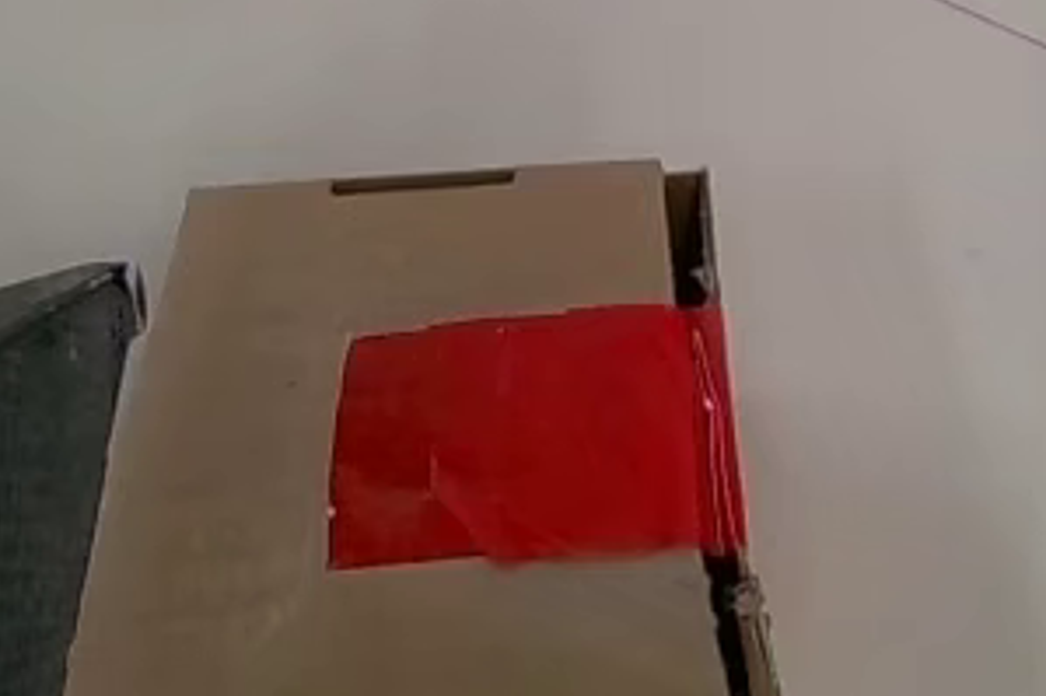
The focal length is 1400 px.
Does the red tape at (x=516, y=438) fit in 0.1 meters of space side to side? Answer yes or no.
Yes.

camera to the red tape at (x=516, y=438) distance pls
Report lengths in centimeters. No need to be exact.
21 centimeters.

